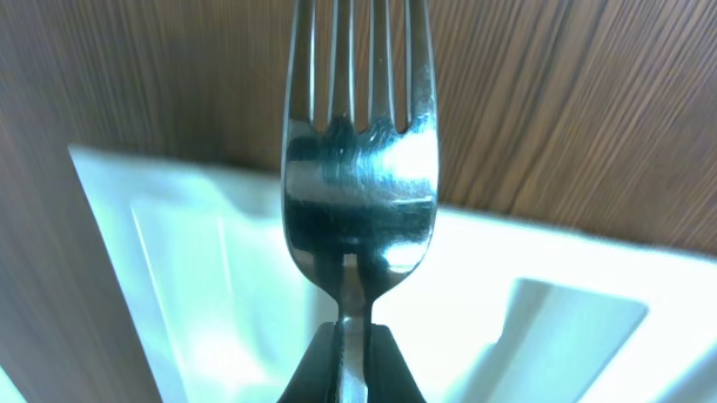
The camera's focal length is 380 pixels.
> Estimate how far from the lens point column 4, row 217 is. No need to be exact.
Roughly 25cm
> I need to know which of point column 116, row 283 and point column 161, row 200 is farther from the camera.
Point column 116, row 283
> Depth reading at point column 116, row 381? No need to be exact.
Roughly 35cm
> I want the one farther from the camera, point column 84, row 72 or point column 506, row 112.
Point column 84, row 72
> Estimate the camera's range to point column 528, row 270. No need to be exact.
Roughly 14cm
